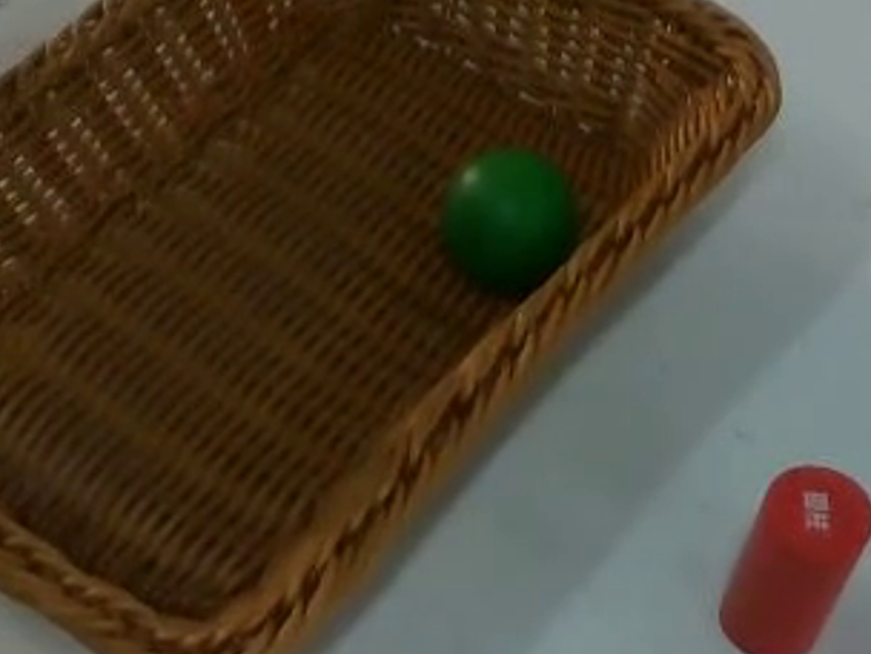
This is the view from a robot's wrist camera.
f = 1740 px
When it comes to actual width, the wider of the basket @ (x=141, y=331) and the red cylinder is the basket.
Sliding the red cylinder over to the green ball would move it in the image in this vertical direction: up.
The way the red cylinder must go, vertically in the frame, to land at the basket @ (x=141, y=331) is up.
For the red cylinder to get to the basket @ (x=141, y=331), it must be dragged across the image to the left.
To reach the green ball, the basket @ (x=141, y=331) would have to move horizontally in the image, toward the right.
